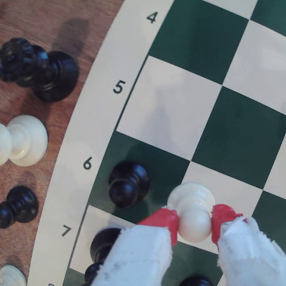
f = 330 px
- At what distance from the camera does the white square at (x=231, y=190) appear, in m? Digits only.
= 0.146
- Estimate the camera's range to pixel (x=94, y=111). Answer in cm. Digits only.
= 14.8
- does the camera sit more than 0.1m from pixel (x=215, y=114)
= Yep
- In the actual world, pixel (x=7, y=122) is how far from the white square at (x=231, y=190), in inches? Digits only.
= 4.6
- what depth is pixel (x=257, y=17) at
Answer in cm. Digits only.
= 14.1
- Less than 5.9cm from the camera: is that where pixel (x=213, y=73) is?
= Nope
